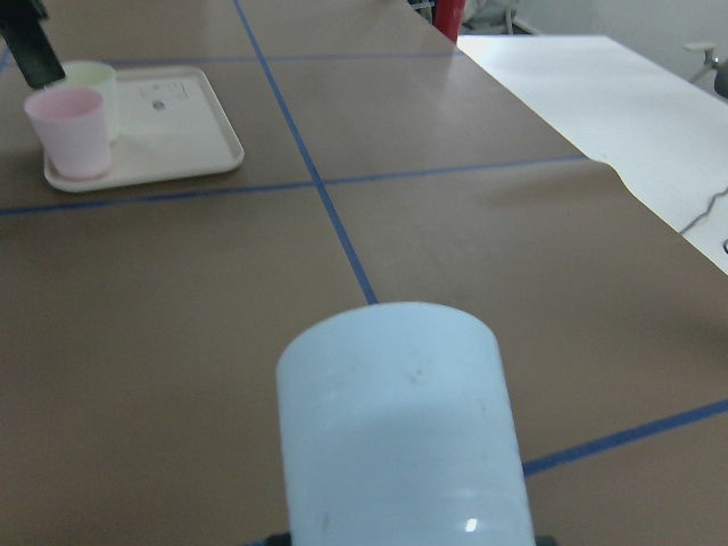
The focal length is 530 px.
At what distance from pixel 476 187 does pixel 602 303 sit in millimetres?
219

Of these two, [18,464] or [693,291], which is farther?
[693,291]

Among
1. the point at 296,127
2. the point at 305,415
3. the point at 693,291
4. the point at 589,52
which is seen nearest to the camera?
the point at 305,415

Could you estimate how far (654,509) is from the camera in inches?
14.68

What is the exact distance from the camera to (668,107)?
1194mm

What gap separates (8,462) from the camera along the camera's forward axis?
35.2 cm

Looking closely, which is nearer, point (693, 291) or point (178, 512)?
point (178, 512)

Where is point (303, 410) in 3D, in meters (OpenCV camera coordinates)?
(-0.014, 0.032, 0.122)

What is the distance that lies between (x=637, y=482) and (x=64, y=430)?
16.42 inches

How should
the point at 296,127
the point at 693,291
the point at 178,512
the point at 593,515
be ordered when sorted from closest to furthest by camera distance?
the point at 178,512, the point at 593,515, the point at 693,291, the point at 296,127

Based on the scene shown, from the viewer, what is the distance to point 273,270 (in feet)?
1.696

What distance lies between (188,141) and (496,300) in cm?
43.9

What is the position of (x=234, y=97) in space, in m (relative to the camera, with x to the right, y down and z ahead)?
(-0.196, -0.262, 0.791)

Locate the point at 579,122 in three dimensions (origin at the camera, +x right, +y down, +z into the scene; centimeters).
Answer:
(44.4, -30.9, 109.0)

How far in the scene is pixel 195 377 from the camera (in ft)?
1.371

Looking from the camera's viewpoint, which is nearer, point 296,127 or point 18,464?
point 18,464

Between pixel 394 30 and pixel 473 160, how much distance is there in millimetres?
522

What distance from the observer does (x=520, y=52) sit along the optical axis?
4.501ft

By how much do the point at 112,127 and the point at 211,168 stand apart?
0.140m

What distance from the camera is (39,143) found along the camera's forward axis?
644mm

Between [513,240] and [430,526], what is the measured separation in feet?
1.705

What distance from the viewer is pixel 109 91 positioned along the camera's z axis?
0.621m

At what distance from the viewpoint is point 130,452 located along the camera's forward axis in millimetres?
367
